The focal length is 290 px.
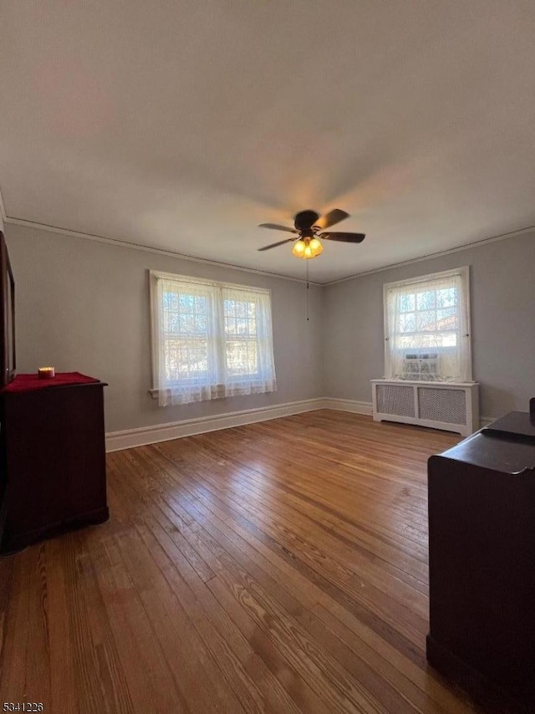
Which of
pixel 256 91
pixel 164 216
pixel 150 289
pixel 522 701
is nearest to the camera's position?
pixel 522 701

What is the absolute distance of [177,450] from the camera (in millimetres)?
3520

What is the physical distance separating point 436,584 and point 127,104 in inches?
105

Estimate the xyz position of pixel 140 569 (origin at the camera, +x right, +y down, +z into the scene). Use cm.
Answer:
(-66, 110, 151)

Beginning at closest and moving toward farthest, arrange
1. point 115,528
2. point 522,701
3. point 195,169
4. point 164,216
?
point 522,701
point 115,528
point 195,169
point 164,216

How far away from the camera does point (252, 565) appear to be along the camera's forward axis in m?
1.52

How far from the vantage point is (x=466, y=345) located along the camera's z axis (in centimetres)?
405

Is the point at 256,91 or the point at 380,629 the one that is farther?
the point at 256,91

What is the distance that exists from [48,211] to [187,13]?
7.96 feet

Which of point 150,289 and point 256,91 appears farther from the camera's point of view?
point 150,289

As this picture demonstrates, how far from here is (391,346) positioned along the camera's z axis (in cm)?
481

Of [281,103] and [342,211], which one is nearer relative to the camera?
[281,103]

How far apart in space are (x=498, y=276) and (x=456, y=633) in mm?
4212

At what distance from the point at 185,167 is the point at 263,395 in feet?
11.7

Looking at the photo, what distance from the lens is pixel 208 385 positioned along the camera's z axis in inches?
167

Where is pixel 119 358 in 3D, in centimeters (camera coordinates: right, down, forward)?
(-184, 2, 361)

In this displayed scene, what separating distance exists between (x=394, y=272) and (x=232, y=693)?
5129 mm

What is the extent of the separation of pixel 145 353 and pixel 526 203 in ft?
14.8

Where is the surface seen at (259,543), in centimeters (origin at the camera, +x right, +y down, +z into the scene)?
(-5, 109, 170)

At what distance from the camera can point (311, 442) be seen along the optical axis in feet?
12.1

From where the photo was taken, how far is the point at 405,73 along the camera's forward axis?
1500 millimetres

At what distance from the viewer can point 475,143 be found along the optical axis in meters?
2.00

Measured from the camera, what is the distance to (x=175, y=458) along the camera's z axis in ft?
10.6
